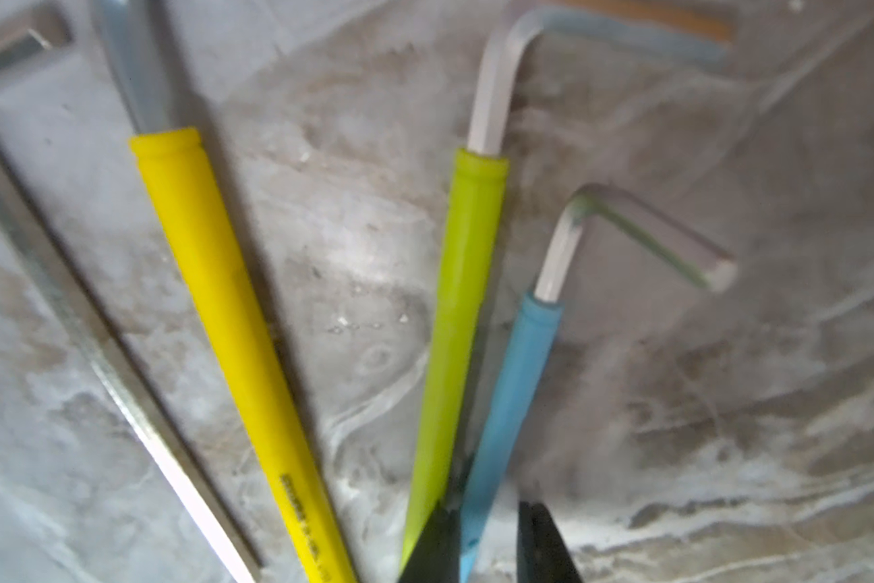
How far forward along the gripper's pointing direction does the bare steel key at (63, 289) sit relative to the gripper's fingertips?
about 10 mm
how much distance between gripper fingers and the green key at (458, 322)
about 46 mm
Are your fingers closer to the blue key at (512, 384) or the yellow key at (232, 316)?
the blue key
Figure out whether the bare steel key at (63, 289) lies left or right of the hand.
left
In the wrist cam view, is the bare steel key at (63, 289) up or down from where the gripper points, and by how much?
up 48 mm
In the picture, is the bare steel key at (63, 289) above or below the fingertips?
above
